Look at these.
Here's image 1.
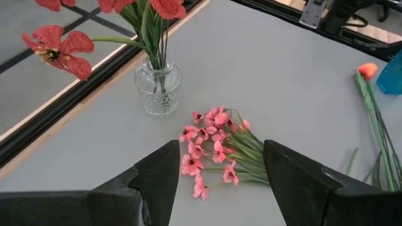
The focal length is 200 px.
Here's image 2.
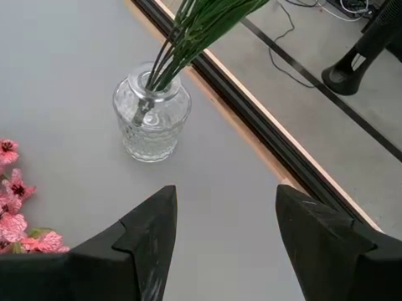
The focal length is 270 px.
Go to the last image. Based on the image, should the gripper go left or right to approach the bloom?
Left
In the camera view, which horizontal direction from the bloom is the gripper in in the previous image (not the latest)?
Right
